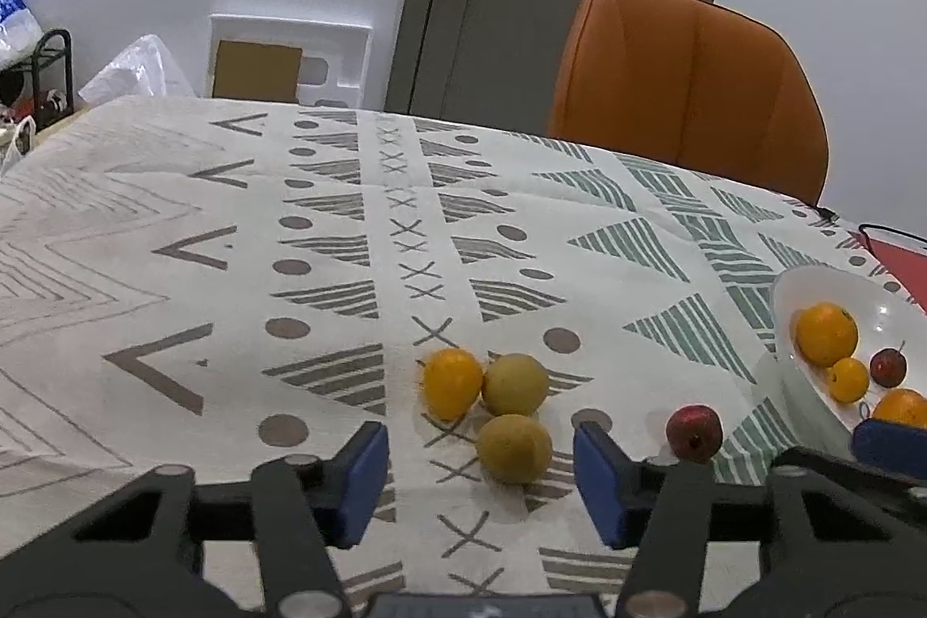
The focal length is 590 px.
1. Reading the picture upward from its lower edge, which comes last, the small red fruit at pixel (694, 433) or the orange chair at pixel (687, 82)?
The orange chair
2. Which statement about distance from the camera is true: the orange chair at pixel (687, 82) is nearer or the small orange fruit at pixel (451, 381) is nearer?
The small orange fruit is nearer
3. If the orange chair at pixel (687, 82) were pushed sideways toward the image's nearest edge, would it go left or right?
Right
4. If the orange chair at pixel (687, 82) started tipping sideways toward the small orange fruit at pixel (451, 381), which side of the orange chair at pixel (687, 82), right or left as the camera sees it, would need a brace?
Left
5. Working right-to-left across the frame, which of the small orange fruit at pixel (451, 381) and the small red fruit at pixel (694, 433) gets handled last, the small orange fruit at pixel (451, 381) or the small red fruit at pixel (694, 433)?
The small orange fruit
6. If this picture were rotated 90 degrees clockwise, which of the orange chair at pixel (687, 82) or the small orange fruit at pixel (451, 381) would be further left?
The small orange fruit
